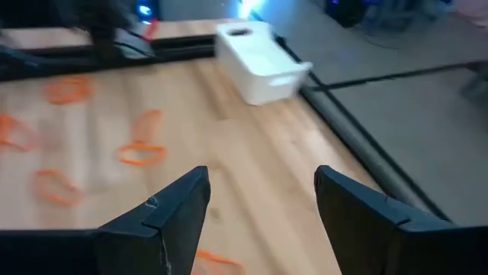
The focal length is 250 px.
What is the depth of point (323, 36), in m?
2.762
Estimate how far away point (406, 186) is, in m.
1.553
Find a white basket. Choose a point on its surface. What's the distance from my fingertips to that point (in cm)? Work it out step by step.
Where the fingertips would meet: pixel (267, 179), depth ≈ 10.9 cm
White basket: pixel (264, 73), depth ≈ 45.9 cm
Forward = object depth - fingertip depth = 45.9 - 10.9 = 35.0 cm
Right of the fingertips ≈ 3.0 cm
Down from the fingertips ≈ -13.5 cm
Straight-line distance = √(forward² + right² + down²) = √(35.0² + 3.0² + (-13.5)²) = 37.6 cm
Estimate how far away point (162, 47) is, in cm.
57.3
